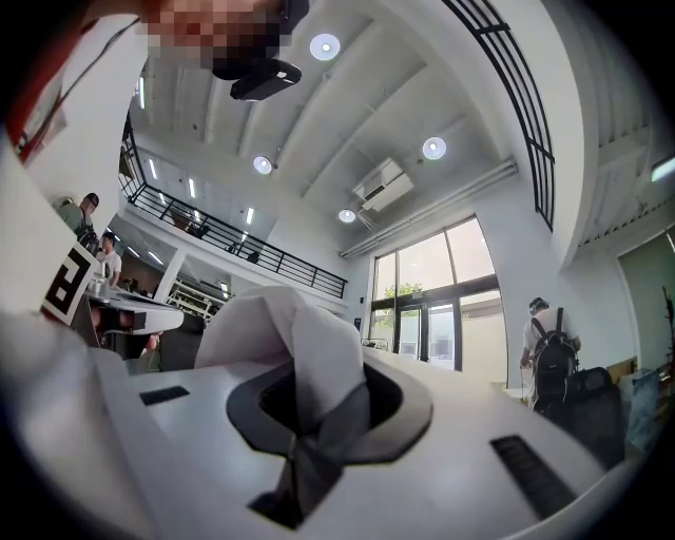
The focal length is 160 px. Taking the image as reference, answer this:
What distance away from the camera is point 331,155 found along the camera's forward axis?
409.9cm

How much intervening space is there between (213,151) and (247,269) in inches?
189.84

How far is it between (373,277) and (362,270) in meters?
0.512

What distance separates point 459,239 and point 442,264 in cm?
73.8

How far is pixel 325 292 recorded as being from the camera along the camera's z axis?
16.724ft

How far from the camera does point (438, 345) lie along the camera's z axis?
2872 mm

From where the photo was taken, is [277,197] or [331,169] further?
[277,197]

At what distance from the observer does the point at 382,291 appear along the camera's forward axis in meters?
4.697

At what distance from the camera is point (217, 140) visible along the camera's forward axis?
3.808 metres

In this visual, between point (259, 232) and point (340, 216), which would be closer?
point (340, 216)

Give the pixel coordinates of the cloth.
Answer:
(286, 327)

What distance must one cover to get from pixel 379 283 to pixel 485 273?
9.775 ft

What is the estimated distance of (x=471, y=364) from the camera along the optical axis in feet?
7.132

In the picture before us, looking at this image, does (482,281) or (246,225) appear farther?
(246,225)

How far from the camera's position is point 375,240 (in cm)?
500.2

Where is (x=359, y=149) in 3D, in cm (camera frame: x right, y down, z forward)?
(57.2, -326.7, 372.7)

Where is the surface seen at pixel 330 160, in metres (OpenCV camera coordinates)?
(-0.219, -3.134, 4.095)

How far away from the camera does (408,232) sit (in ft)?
14.026
